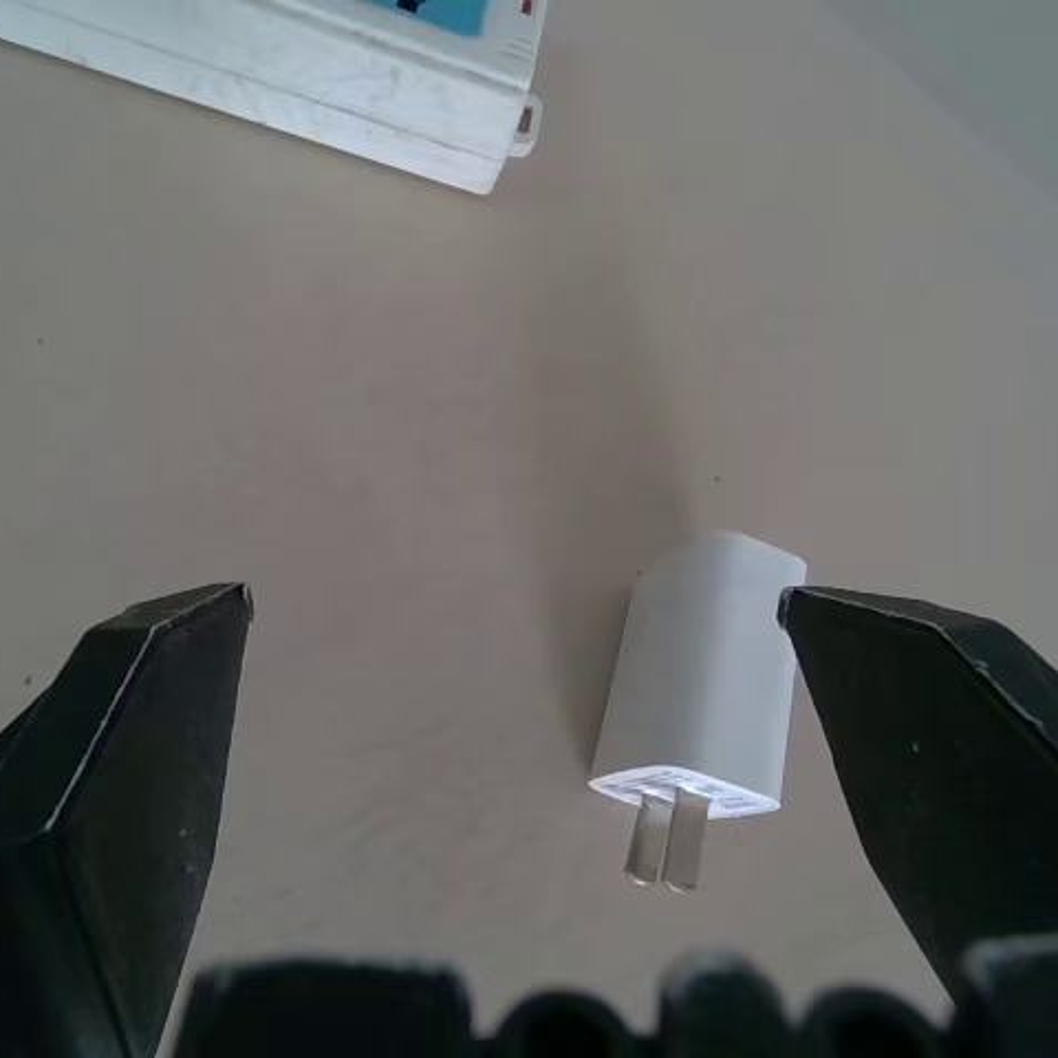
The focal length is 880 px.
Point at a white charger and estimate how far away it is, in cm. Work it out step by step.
Location: (710, 684)
Endpoints: (671, 886), (721, 533)
Apparent span = sqrt((721 - 671)**2 + (886 - 533)**2) = 357 px
True span ~ 7.4 cm
Depth = focal length * true span / apparent span = 880 * 7.4 / 357 = 18.2 cm
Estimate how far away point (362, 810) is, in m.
0.166
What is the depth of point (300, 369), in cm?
19.8
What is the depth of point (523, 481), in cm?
20.3
